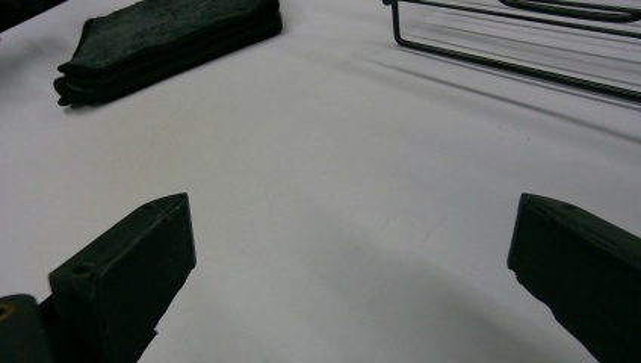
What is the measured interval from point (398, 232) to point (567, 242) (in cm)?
8.1

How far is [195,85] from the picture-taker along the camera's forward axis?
0.27 m

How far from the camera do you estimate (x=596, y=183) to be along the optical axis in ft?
0.47

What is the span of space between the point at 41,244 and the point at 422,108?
0.786ft

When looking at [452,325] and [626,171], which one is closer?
[452,325]

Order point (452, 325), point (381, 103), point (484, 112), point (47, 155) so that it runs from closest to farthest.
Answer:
point (452, 325) → point (484, 112) → point (381, 103) → point (47, 155)

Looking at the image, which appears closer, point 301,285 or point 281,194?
point 301,285

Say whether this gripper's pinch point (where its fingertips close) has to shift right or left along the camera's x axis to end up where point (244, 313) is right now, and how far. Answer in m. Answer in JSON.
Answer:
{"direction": "left", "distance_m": 0.041}

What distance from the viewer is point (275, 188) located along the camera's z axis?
180 millimetres

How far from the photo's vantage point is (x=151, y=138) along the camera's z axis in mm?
234

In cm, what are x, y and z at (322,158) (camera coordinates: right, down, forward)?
(0.2, -1.3, 18.7)

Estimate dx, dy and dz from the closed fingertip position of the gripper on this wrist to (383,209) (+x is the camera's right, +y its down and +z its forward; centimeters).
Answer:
(2.2, 0.7, 4.5)

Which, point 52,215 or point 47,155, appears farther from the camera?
point 47,155

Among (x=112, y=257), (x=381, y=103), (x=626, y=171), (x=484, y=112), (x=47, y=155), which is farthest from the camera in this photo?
(x=47, y=155)

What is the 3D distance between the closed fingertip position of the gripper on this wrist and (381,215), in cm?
4.9

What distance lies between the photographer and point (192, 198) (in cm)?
18.9

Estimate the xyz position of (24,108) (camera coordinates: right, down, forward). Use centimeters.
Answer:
(-27.9, -6.9, 30.8)

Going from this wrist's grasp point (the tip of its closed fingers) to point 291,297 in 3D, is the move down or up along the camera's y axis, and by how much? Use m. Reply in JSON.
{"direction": "down", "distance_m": 0.043}

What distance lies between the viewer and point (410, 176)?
6.54 inches

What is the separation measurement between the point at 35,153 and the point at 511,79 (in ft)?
1.13

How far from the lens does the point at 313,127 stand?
20.4 centimetres

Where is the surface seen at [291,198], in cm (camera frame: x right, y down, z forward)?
(-1.5, 0.9, 17.4)

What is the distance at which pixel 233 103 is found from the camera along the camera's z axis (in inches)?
9.38

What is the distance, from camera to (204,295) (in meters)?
0.15

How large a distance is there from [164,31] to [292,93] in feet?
0.51

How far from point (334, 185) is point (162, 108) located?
16.5 centimetres

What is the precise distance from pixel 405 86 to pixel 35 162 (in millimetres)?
278
